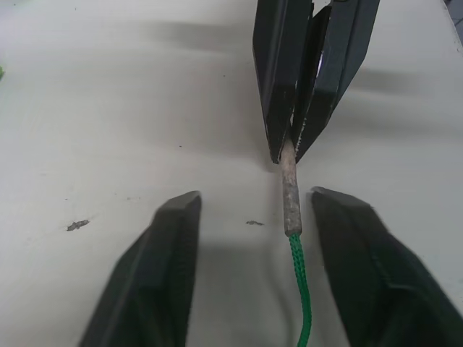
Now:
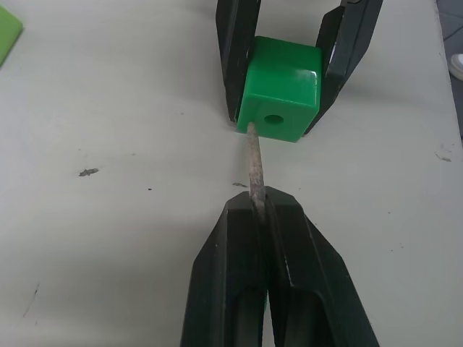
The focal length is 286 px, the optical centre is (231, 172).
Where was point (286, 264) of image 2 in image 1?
on the gripper
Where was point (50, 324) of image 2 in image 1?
out of view
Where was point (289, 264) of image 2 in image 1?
on the gripper
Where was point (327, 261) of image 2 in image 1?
on the gripper
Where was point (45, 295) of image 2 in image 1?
out of view
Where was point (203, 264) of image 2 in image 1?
on the gripper
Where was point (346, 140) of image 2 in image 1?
[367, 172]
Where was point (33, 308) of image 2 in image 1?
out of view
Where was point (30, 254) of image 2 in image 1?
out of view
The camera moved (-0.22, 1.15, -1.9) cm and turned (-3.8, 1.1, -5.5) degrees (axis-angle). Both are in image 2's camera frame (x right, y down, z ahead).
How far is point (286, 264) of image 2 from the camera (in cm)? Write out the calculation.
In image 1: it moves with the camera, so can't triangulate
Depth by eye ~ 6.1 cm
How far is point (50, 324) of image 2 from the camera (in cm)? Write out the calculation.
In image 1: out of view, so can't triangulate
Depth by eye ~ 8.9 cm
